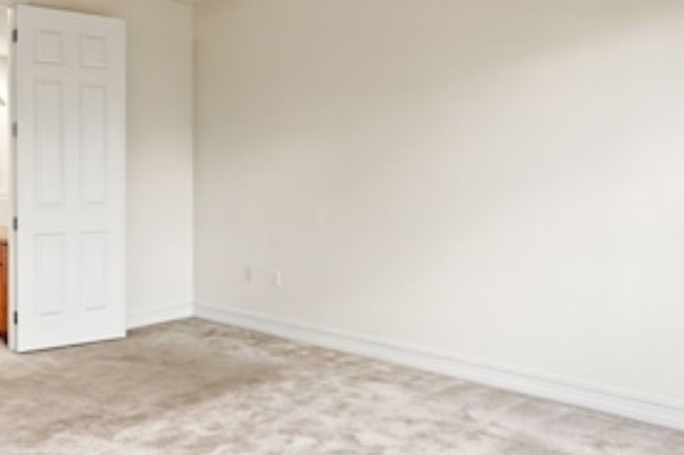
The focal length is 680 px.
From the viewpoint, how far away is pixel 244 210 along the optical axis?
5.42m

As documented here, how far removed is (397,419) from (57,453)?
1622 mm

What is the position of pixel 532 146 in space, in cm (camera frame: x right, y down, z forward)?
(103, -46, 391)

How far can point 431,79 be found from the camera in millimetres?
4297

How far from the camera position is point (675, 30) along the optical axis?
3.43 m

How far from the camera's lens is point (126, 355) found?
456cm

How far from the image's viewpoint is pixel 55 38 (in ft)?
15.0

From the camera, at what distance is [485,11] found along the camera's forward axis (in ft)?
13.3

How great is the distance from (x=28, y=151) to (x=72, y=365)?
4.85 ft

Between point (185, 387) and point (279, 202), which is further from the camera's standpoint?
point (279, 202)

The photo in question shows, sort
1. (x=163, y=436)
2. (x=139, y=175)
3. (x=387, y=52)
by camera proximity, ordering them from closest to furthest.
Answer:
(x=163, y=436), (x=387, y=52), (x=139, y=175)

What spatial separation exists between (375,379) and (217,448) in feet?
4.46

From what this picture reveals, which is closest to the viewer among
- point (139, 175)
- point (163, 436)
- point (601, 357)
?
point (163, 436)

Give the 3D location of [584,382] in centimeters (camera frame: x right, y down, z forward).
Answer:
(124, 80, 383)

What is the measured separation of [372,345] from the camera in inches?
185

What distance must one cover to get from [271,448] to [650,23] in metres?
2.73

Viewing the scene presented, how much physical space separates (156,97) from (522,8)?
299cm

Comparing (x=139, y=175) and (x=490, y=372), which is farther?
(x=139, y=175)

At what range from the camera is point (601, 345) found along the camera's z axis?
12.4 ft

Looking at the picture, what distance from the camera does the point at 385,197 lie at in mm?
4581

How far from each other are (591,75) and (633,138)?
40 cm

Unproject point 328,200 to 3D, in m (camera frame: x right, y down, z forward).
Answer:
(-0.12, -0.20, 4.90)

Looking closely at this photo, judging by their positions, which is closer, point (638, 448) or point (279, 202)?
point (638, 448)
